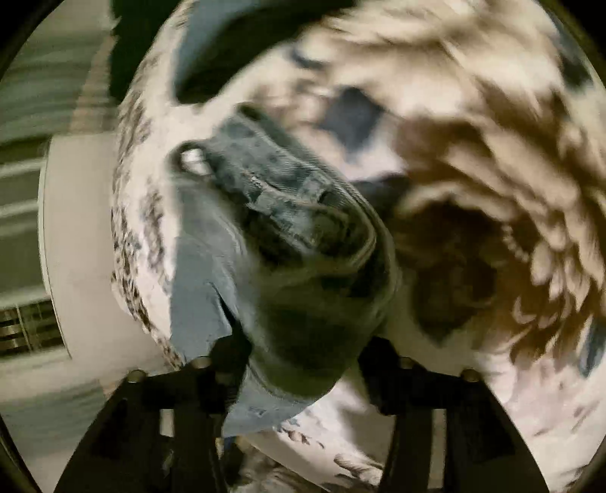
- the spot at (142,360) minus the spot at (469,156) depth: 1.044 metres.
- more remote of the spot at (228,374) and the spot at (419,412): The spot at (228,374).
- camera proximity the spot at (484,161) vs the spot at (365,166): The spot at (484,161).
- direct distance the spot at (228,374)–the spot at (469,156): 0.133 metres.
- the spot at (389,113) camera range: 0.097 metres.
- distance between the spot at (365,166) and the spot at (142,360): 1.618 metres.
